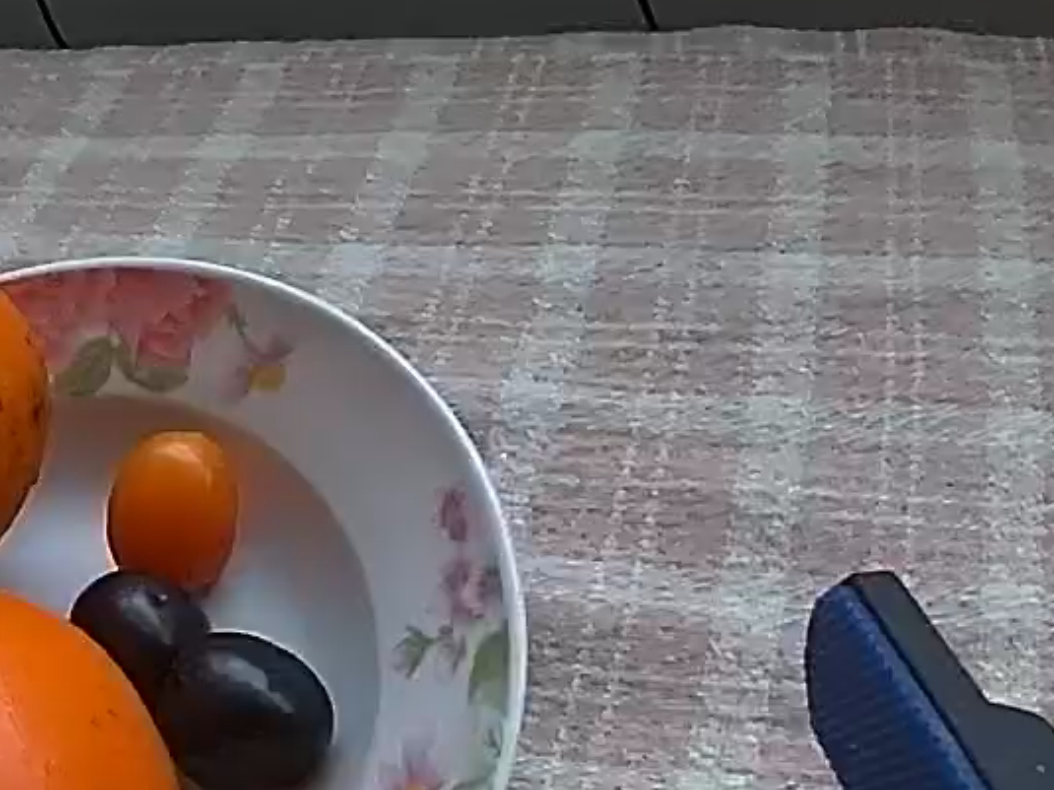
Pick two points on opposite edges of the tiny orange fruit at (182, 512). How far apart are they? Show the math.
Physical size ≈ 2.3 cm
Endpoints: (107, 512), (237, 512)
Apparent size = 237 − 107 = 130 px
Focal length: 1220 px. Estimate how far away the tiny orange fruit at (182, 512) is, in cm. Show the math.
Depth = focal length × physical size ÷ apparent size = 1220 × 2.3 ÷ 130 = 21.6 cm
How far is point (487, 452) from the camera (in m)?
0.228
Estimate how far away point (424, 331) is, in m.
0.253
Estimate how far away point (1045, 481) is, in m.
0.194
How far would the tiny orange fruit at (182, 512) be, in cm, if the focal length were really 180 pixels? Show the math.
Depth = focal length × physical size ÷ apparent size = 180 × 2.3 ÷ 130 = 3.2 cm
